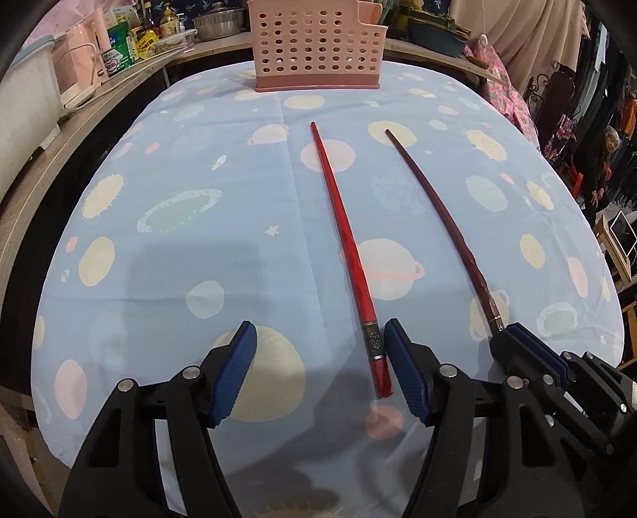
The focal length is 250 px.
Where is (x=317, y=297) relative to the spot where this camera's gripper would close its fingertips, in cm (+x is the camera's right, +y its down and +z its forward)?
(-0.1, -1.4, 0.2)

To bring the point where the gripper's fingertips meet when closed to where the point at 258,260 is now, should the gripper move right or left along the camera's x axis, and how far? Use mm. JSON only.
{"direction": "left", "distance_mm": 36}

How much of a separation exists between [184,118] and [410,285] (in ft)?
1.05

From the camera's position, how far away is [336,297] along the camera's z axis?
0.436ft

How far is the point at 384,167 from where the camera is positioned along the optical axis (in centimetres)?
19.0

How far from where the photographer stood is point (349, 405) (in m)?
0.10

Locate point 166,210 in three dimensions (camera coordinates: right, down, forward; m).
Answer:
(-0.120, -0.038, 0.163)

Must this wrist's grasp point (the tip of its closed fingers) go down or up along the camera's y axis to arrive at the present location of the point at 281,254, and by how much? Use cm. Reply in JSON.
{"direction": "up", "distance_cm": 3.7}

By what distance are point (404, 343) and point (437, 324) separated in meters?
0.04

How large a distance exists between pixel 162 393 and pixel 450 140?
31.7cm

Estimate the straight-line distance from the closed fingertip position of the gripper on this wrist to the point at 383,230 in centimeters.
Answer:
7.3

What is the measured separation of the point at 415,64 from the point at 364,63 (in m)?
0.53

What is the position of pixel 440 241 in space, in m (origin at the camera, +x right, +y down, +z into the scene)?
(0.083, -0.012, 0.154)

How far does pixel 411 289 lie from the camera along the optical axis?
136mm

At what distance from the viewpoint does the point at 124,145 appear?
0.22m

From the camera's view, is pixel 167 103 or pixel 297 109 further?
pixel 167 103

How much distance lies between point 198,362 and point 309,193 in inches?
5.19

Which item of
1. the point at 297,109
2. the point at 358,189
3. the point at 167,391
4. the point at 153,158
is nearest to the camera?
the point at 167,391

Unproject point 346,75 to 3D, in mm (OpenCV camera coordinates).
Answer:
(38, -257, 273)

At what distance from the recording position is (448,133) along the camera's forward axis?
9.16 inches

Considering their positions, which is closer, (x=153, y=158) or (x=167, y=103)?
(x=153, y=158)

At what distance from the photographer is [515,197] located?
0.18 m

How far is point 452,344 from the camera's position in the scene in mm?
118

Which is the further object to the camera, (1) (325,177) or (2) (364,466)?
(1) (325,177)

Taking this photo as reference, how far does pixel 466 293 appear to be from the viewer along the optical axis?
0.441 feet

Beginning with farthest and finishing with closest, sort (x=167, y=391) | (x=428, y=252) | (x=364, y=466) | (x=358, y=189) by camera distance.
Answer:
(x=358, y=189) > (x=428, y=252) > (x=364, y=466) > (x=167, y=391)

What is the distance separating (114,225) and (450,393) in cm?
25.0
